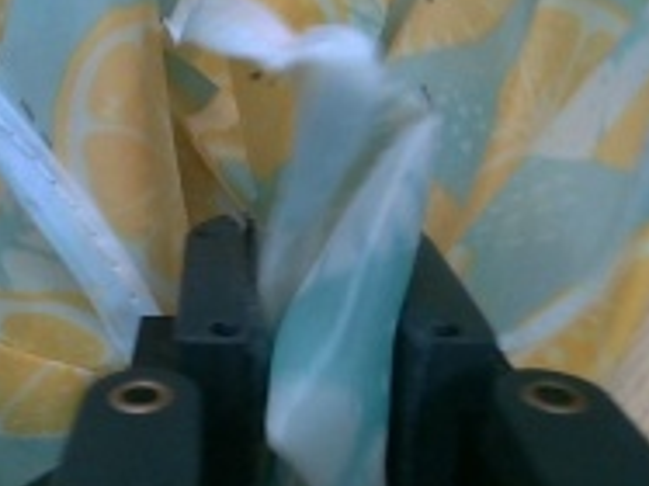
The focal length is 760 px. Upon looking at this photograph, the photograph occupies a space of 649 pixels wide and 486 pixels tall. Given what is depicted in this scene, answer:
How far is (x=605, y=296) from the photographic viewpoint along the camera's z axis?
0.114 m

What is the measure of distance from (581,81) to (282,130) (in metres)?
0.077

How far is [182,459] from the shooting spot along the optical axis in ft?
0.199

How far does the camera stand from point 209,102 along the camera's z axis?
0.097 metres

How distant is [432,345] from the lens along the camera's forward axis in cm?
7.7

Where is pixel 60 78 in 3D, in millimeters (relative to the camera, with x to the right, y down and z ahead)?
(-33, -21, 91)

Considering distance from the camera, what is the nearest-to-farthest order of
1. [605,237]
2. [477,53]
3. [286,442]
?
1. [286,442]
2. [605,237]
3. [477,53]

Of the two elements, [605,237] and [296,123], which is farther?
[605,237]

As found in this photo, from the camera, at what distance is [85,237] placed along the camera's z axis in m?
0.090

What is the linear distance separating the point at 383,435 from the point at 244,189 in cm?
3.6

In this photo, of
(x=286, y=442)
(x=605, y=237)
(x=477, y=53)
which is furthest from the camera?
(x=477, y=53)

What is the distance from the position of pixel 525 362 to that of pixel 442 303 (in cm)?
2.8

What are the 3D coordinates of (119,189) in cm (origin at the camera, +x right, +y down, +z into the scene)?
(-2.6, -0.7, 9.1)

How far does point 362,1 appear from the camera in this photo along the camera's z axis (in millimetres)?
133

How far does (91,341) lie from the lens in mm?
94

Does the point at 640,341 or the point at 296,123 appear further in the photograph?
the point at 640,341

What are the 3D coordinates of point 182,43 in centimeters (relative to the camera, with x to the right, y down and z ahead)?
(-1.9, -2.6, 9.7)

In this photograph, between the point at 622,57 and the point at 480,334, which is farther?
the point at 622,57

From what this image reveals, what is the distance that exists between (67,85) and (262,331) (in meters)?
0.040

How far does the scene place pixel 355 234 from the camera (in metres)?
0.082

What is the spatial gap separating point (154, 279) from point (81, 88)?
26 millimetres

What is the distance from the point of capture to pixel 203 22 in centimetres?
10.2

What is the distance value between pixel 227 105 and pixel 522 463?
5.6cm
